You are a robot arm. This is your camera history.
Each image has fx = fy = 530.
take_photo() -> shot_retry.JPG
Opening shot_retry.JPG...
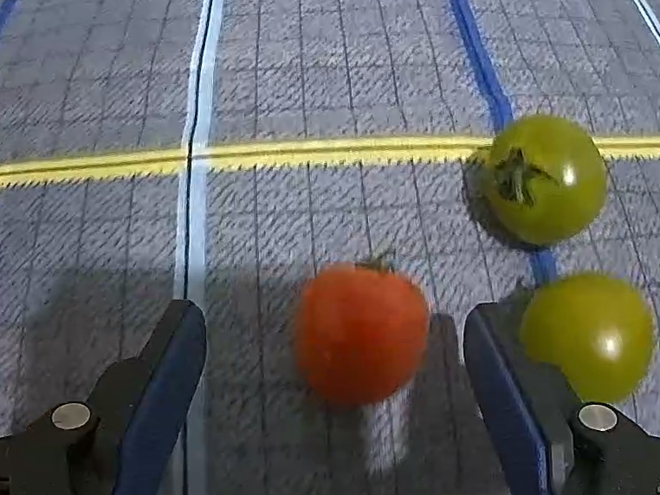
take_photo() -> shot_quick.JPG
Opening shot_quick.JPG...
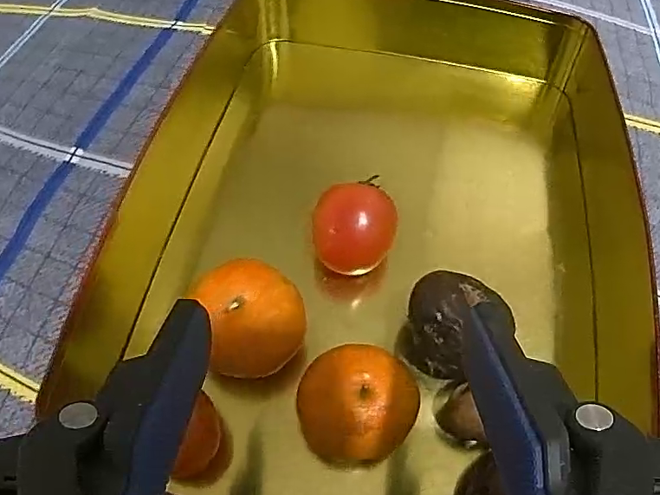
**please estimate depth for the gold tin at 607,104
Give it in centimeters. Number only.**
20.8

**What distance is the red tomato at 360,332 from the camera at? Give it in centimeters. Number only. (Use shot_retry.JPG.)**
11.1

